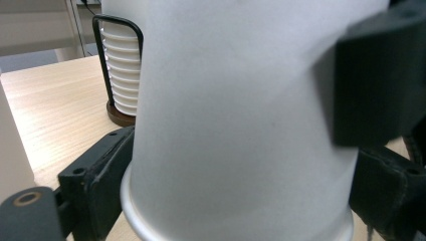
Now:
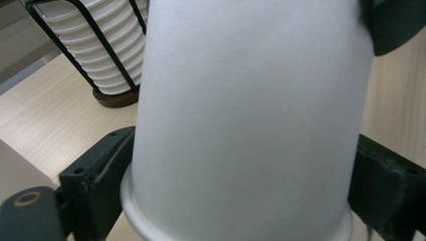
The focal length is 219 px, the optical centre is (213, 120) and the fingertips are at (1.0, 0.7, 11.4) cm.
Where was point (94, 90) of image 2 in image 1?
[109, 103]
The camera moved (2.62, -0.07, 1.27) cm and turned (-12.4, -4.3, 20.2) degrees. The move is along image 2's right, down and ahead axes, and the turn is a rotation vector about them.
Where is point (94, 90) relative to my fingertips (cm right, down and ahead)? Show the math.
Match in image 1: (109, 103)
Lens distortion: small
Corrected for the turn = (109, 103) rotated by (12.4, 4.3, -20.2) degrees = (118, 91)
Shift in x = 118 - 94 = 24 px
Pixels from centre = 118 - 213 = -95 px
Depth = (focal length × move right - pixels from centre × move ahead) / shift = (219 × 2.62 - (-95) × 1.27) / 24 = (573.78 - (-120.65)) / 24 = 694.43 / 24 = 28.9 cm
Right of the camera = (x - centre x) × depth / focal length = (94 - 213) × 28.9 / 219 = -15.7 cm
Down from the camera = (y - centre y) × depth / focal length = (90 - 120) × 28.9 / 219 = -4.0 cm
From the fingertips = (right, down, depth) - fingertips = (-15.7, -4.0, 28.9) - (1.0, 0.7, 11.4) = (-16.7, -4.7, 17.5) cm
Between the fingers? no
